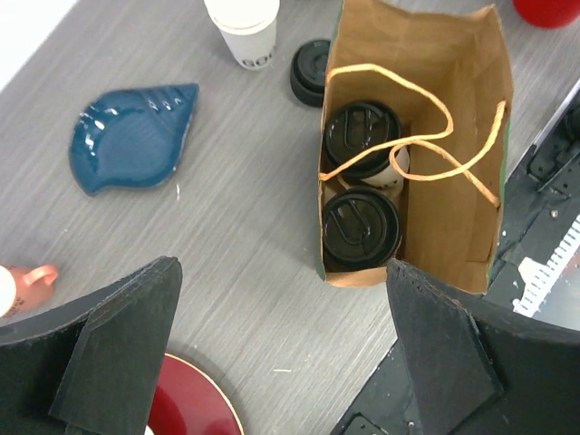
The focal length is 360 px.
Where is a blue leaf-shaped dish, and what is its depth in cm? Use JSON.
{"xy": [130, 135], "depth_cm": 51.7}
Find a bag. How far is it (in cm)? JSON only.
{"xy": [397, 58], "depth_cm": 31.5}
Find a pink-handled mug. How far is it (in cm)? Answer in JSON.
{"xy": [27, 287], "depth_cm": 44.3}
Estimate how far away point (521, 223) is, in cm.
49.4
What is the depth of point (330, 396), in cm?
48.1
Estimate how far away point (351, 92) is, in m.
0.401
